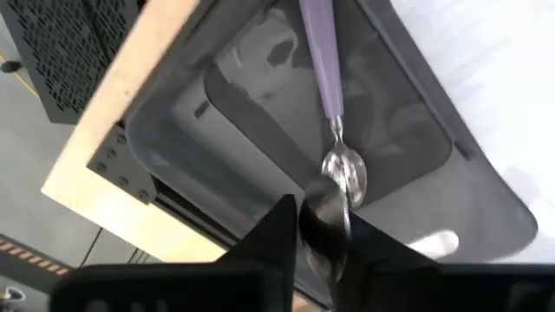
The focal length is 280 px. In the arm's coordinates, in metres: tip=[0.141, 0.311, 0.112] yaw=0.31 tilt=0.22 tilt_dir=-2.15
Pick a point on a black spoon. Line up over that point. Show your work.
Black spoon: at (325, 221)
Where the gripper would land: (320, 109)
Offset right in the picture: about 0.007 m
Offset up in the picture: about 0.010 m, after correcting for the viewing angle (in raw pixels, the point is below the landing spot)
Picture right, in the arm's axes = (cos(yaw), sin(yaw)) = (cos(0.31), sin(0.31)) = (0.952, 0.305)
Picture up, in the arm's axes = (-sin(yaw), cos(yaw)) = (-0.305, 0.952)
Move = offset right * picture right + offset up * picture up = 0.007 * (0.952, 0.305) + 0.010 * (-0.305, 0.952) = (0.004, 0.012) m
Target = tip + move = (0.141, 0.311) + (0.004, 0.012) = (0.145, 0.323) m
Distance to move = sqrt(0.004^2 + 0.012^2) = 0.013 m
Lined up to begin with (within 0.02 m)? 0.013 < 0.02, so yes
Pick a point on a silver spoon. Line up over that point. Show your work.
Silver spoon: at (345, 168)
Where the gripper would land: (320, 109)
Offset right in the picture: about 0.024 m
Offset up in the picture: about -0.051 m
Picture right, in the arm's axes = (cos(yaw), sin(yaw)) = (cos(0.31), sin(0.31)) = (0.952, 0.305)
Picture up, in the arm's axes = (-sin(yaw), cos(yaw)) = (-0.305, 0.952)
Move = offset right * picture right + offset up * picture up = 0.024 * (0.952, 0.305) + (-0.051) * (-0.305, 0.952) = (0.038, -0.041) m
Target = tip + move = (0.141, 0.311) + (0.038, -0.041) = (0.179, 0.270) m
Distance to move = sqrt(0.038^2 + (-0.041)^2) = 0.056 m
Lined up to begin with (within 0.02 m)? 0.056 >= 0.02, so no
